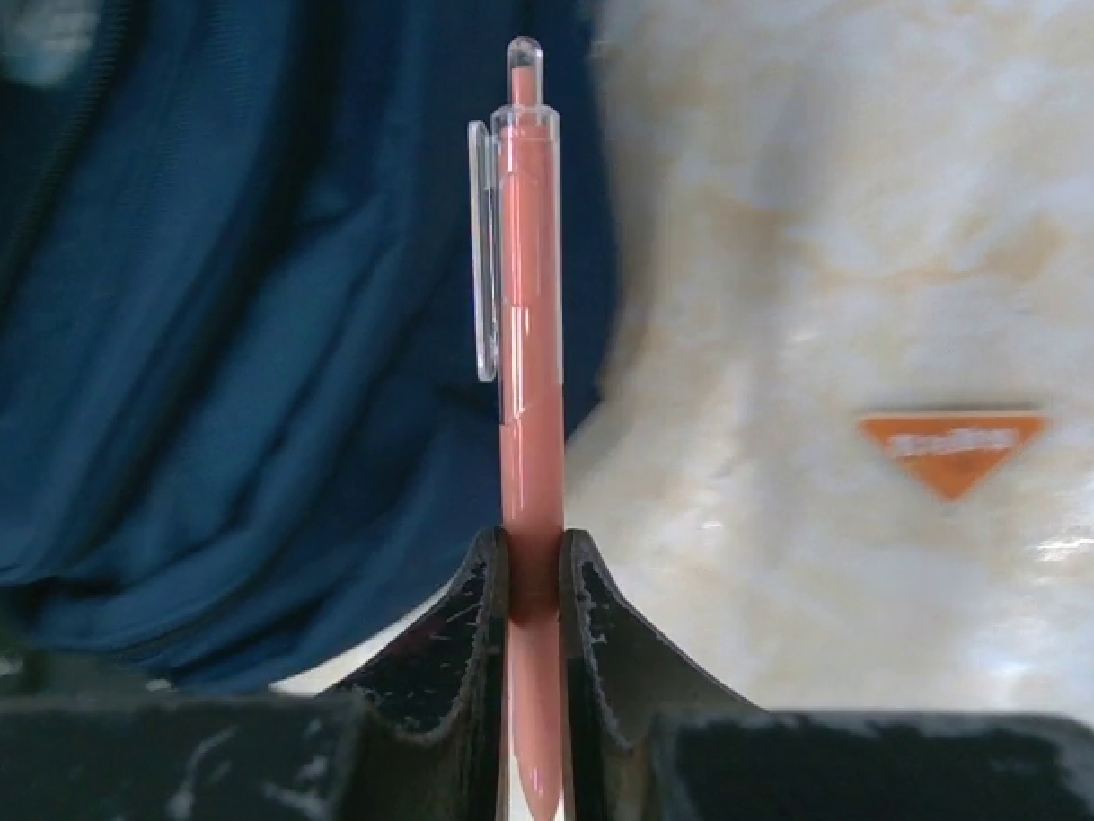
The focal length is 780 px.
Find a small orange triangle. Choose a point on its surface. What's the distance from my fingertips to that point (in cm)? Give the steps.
Where the fingertips would meet: pixel (542, 538), depth ≈ 14.9 cm
Small orange triangle: pixel (951, 450), depth ≈ 21.6 cm
Forward = object depth − fingertip depth = 21.6 − 14.9 = 6.7 cm
Right of the fingertips ≈ 11.3 cm
Down from the fingertips ≈ -1.5 cm
Total distance = √(forward² + right² + down²) = √(6.7² + 11.3² + (-1.5)²) = 13.2 cm
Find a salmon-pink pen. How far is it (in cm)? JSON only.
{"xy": [529, 318], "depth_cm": 13.4}
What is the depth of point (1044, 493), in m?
0.217
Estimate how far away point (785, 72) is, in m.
0.232
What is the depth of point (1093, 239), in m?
0.205
